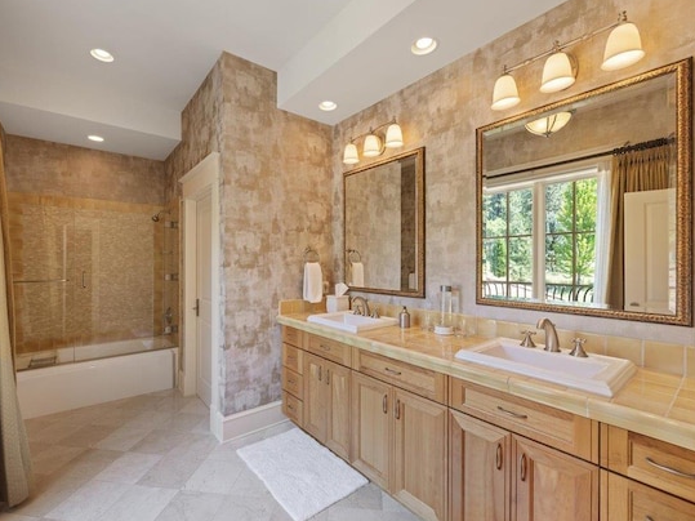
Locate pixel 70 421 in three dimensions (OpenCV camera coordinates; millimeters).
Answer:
(-2352, 1358, 2606)

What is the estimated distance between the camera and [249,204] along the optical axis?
8.22ft

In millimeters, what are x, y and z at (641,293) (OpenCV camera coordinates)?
(1262, 143, 1487)

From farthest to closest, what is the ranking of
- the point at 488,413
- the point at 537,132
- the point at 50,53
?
the point at 50,53 → the point at 537,132 → the point at 488,413

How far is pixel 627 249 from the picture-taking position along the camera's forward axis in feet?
5.03

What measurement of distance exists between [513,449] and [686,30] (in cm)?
181

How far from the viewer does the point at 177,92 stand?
2.94m

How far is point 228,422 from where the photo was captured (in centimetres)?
240

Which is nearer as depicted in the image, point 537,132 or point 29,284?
point 537,132

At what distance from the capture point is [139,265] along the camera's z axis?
12.6 feet

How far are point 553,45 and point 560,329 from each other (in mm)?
1429

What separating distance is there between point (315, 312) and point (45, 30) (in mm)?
2798

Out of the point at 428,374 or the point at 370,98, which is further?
the point at 370,98

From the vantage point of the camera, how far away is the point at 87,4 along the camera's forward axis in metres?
1.92

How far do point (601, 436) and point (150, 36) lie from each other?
328cm

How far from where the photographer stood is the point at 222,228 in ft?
7.87

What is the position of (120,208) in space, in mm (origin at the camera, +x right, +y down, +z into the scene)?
(-2709, -619, 3706)

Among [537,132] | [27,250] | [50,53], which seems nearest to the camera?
[537,132]

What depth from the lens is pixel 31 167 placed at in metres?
3.21

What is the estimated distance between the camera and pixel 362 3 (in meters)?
1.88

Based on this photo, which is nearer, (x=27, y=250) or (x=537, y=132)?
(x=537, y=132)

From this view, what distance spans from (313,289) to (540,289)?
1620mm

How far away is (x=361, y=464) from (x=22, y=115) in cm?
387
